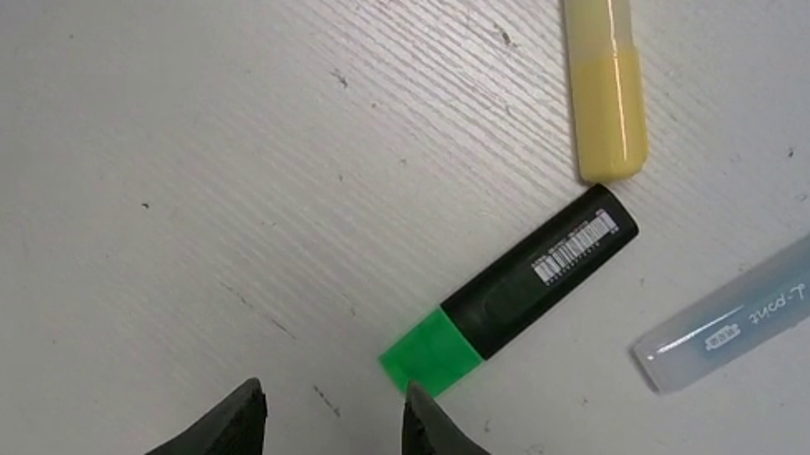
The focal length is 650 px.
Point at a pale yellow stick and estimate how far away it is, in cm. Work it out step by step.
Position in the image: (603, 39)
Edge pixels: (567, 49), (634, 43)
Size in pixels = sqrt((634 - 567)^2 + (49 - 43)^2) = 67 px
Actual size ≈ 2.2 cm
Distance from the camera = focal length * actual size / size in pixels = 650 * 2.2 / 67 = 21.3 cm
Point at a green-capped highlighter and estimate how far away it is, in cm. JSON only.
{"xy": [517, 309], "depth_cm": 23.7}
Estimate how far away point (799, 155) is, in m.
0.229
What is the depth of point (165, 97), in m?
0.254
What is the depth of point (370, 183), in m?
0.250
